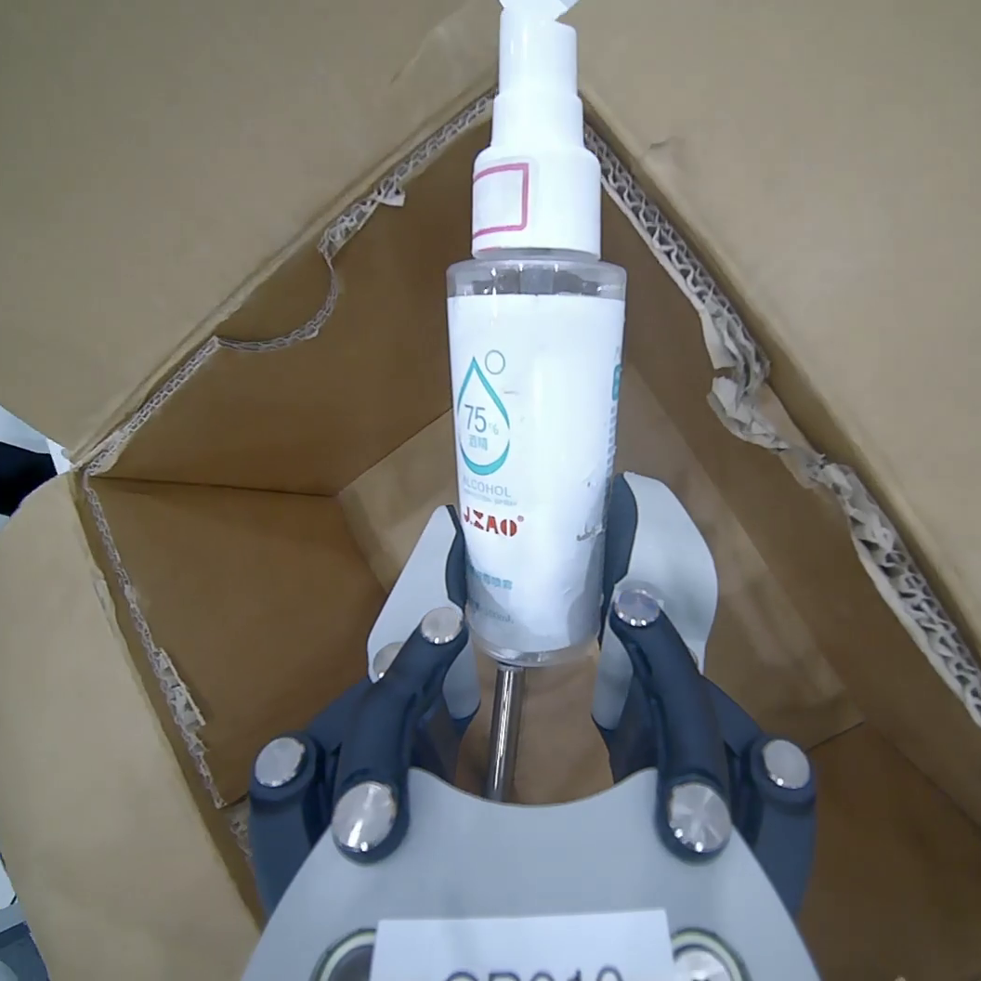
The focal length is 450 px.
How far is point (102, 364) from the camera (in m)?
0.157
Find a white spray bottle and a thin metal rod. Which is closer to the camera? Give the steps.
White spray bottle: pixel (535, 311), depth ~ 8.1 cm
Thin metal rod: pixel (498, 788), depth ~ 27.4 cm
Depths: 8.1 < 27.4
Answer: white spray bottle
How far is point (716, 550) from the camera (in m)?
0.262
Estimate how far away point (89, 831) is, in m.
0.158
